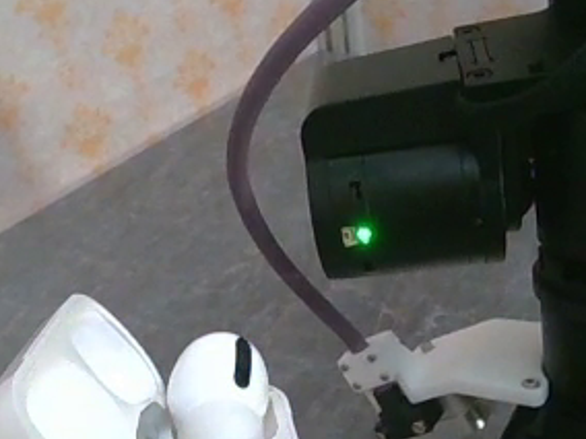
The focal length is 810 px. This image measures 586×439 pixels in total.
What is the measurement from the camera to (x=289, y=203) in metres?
0.65

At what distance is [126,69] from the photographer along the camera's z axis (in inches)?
30.10

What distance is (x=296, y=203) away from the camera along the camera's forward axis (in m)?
0.65

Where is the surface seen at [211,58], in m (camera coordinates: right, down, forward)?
(-0.085, -0.163, 0.845)

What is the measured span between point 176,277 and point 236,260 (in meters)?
0.04

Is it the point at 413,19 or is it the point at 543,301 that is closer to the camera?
the point at 543,301

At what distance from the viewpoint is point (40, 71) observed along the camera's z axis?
69.3cm

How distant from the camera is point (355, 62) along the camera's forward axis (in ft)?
0.89

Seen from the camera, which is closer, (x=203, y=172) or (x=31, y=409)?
(x=31, y=409)

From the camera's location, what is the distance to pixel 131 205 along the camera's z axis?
686mm

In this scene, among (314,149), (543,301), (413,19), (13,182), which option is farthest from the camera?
(413,19)

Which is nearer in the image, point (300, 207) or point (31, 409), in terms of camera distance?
point (31, 409)

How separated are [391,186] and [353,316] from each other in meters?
0.28

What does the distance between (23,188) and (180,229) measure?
164 mm

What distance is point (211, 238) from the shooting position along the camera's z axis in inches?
24.59

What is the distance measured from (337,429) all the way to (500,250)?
210 millimetres

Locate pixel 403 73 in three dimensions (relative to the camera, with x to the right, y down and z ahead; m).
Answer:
(0.033, -0.044, 0.256)

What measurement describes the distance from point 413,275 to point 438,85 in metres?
0.32

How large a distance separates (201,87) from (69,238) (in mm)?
257

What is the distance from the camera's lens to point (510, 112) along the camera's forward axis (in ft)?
0.78

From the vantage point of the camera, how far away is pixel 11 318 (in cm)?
56.3

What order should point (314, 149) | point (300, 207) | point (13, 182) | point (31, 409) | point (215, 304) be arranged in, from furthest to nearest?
point (13, 182)
point (300, 207)
point (215, 304)
point (314, 149)
point (31, 409)

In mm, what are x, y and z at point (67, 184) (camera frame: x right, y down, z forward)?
(-208, -32, 737)
